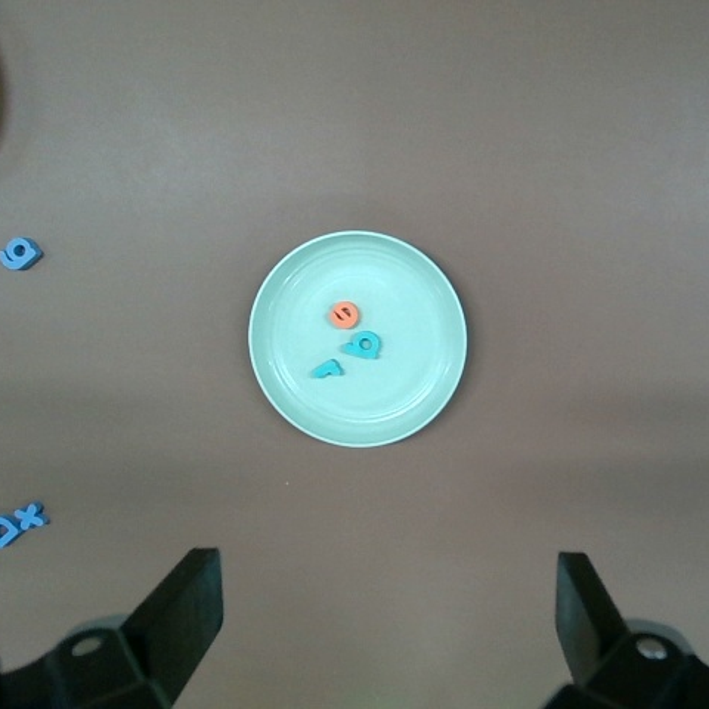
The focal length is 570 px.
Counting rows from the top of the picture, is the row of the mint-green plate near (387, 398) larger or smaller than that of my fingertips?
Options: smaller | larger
smaller
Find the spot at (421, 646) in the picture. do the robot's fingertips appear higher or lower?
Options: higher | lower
higher
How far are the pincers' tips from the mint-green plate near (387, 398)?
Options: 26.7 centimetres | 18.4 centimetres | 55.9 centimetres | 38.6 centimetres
38.6 centimetres
